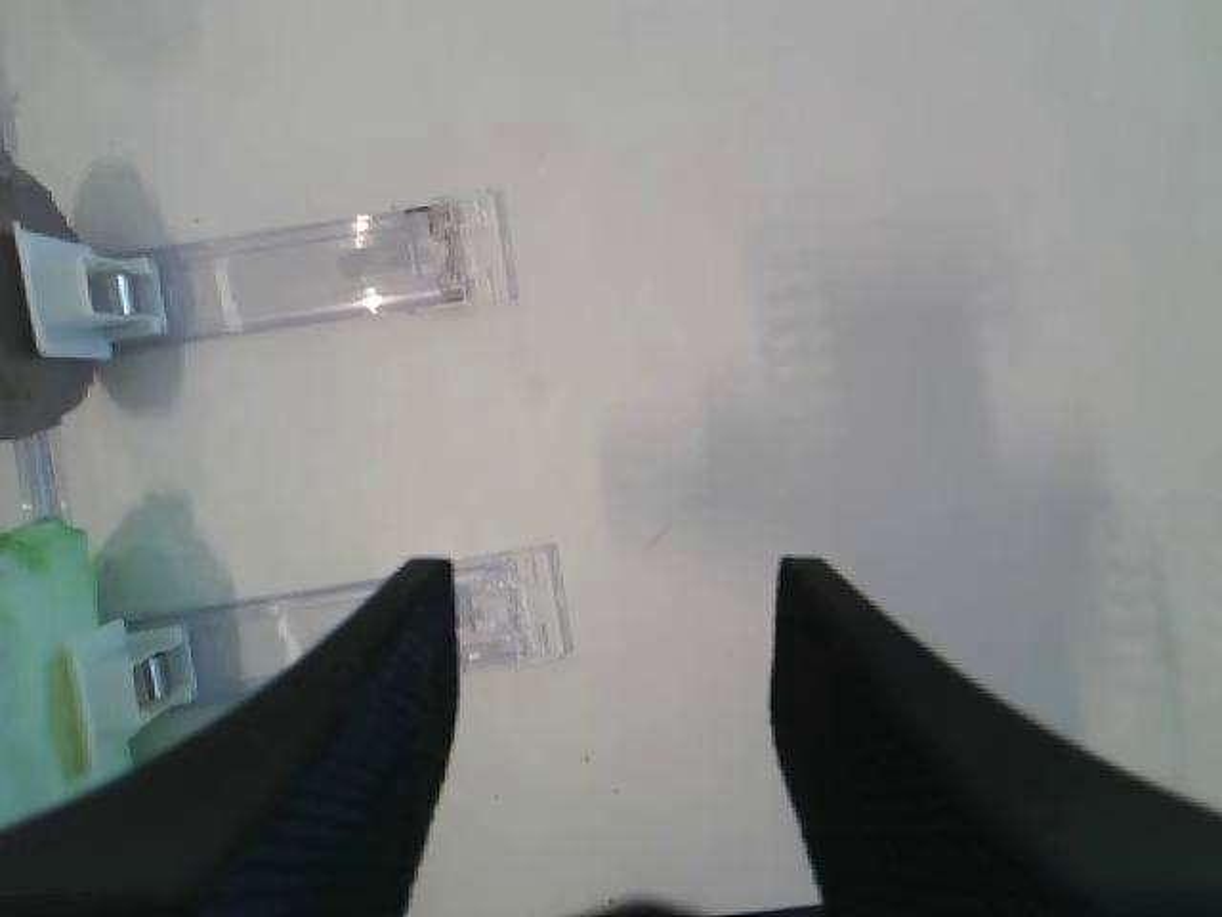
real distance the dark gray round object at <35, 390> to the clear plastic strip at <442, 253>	129mm
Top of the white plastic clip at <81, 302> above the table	47mm
